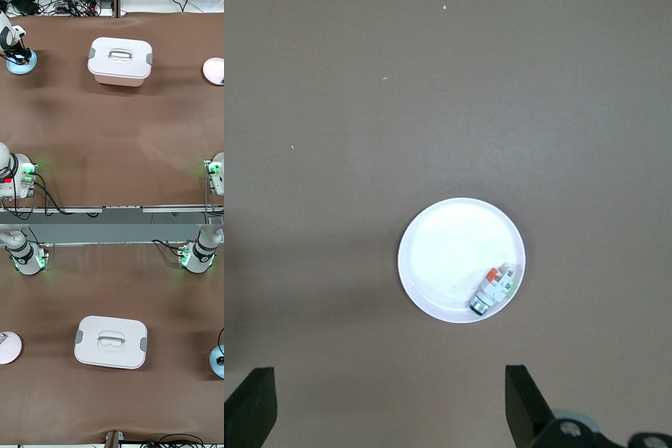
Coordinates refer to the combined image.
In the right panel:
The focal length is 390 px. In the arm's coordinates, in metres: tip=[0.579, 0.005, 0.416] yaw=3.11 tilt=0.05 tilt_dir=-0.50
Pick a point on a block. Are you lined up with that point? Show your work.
Block: pixel (491, 289)
Spot straight below the gripper: (418, 245)
Gap right in the image ~ 0.104 m
Gap up in the image ~ -0.060 m
Image right, in the arm's axes = (cos(yaw), sin(yaw)) = (cos(3.11), sin(3.11)) = (-1.000, 0.032)
Image up, in the arm's axes = (-sin(yaw), cos(yaw)) = (-0.032, -1.000)
Move = gap right * image right + gap up * image up = 0.104 * (-1.000, 0.032) + (-0.060) * (-0.032, -1.000) = (-0.102, 0.063) m
New position = tip + move = (0.579, 0.005) + (-0.102, 0.063) = (0.477, 0.068) m
Length of the move = sqrt((-0.102)**2 + 0.063**2) = 0.120 m
Lined up (within 0.02 m)? 0.120 >= 0.02, so no
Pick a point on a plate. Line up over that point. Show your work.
Plate: pixel (443, 260)
Spot straight below the gripper: (418, 245)
Gap right in the image ~ 0.037 m
Gap up in the image ~ -0.023 m
Image right, in the arm's axes = (cos(yaw), sin(yaw)) = (cos(3.11), sin(3.11)) = (-1.000, 0.032)
Image up, in the arm's axes = (-sin(yaw), cos(yaw)) = (-0.032, -1.000)
Move = gap right * image right + gap up * image up = 0.037 * (-1.000, 0.032) + (-0.023) * (-0.032, -1.000) = (-0.036, 0.024) m
New position = tip + move = (0.579, 0.005) + (-0.036, 0.024) = (0.543, 0.029) m
Length of the move = sqrt((-0.036)**2 + 0.024**2) = 0.043 m
Already lined up (within 0.02 m)? 0.043 >= 0.02, so no
